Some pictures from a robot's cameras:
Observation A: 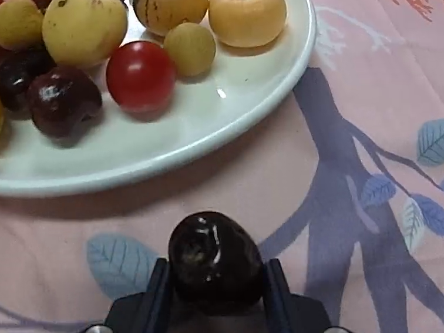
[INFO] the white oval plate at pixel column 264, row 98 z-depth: 14.0 centimetres
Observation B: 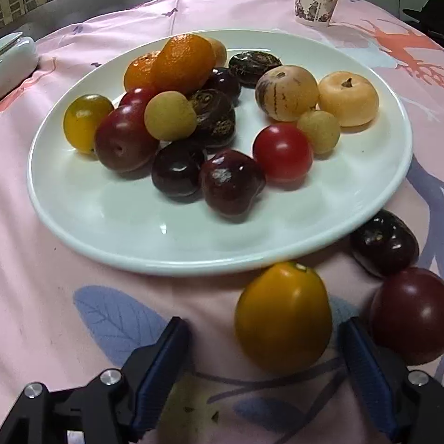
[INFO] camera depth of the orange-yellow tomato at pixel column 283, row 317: 9.2 centimetres
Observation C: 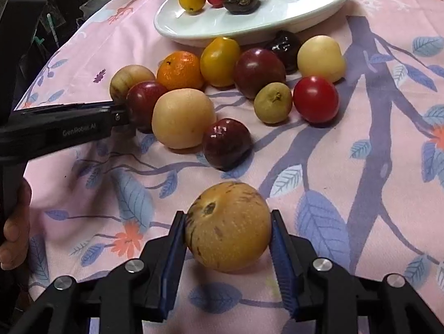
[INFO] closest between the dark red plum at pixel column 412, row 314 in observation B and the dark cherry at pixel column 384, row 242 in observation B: the dark red plum
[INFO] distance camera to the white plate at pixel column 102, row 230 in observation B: 12.9 centimetres
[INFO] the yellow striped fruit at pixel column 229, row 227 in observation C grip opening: 3.7 centimetres
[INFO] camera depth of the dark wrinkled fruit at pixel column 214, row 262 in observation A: 10.8 centimetres
